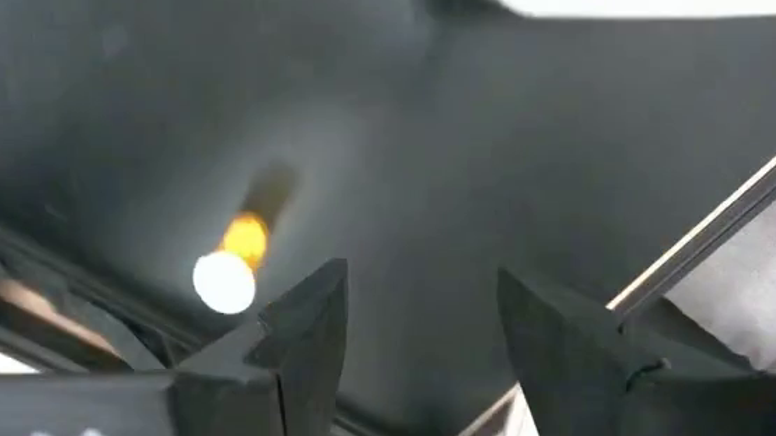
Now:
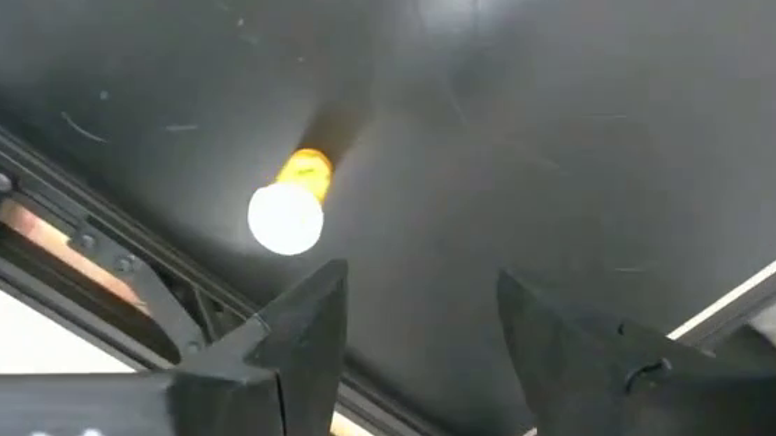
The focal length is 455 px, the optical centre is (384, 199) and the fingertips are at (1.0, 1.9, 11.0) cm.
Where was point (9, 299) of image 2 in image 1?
out of view
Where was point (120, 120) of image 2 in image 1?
[89, 205]
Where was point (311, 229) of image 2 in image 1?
[245, 294]
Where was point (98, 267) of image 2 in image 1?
[79, 325]
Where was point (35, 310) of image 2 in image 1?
[25, 365]
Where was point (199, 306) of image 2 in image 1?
[165, 349]
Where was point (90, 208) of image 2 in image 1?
[68, 279]
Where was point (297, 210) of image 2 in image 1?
[232, 277]
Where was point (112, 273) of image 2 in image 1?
[90, 328]
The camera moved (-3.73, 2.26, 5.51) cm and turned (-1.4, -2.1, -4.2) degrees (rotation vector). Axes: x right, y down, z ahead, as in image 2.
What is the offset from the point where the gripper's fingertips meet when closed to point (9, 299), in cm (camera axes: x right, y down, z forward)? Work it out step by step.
In image 1: out of view, so can't triangulate
Depth by eye: about 25.5 cm
Right of the camera: about -21.4 cm
Down from the camera: about 5.7 cm
Offset = (right, down, depth) - fingertips = (-21.4, 5.7, 25.5) - (1.0, 1.9, 11.0) = (-22.4, 3.8, 14.5) cm
Would closing now pinch that exact spot? no
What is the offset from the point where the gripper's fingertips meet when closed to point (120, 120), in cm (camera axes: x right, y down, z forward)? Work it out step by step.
In image 1: (89, 205)
Lens distortion: small
With the camera's turn undone = (89, 205) rotated by (1.4, 2.1, 4.2) degrees = (113, 173)
Shift in y = 173 - 120 = 53 px
Pixels from centre = 173 - 199 = -26 px
Depth = (focal length * move down - pixels from centre * move ahead) / shift = (455 * 2.26 - (-26) * 5.51) / 53 = (1028.3 - (-143.26)) / 53 = 1171.56 / 53 = 22.1 cm
Right of the camera = (x - centre x) * depth / focal length = (120 - 384) * 22.1 / 455 = -12.8 cm
Down from the camera = (y - centre y) * depth / focal length = (120 - 199) * 22.1 / 455 = -3.8 cm
Offset = (right, down, depth) - fingertips = (-12.8, -3.8, 22.1) - (1.0, 1.9, 11.0) = (-13.8, -5.7, 11.1) cm
Would closing now pinch that exact spot? no
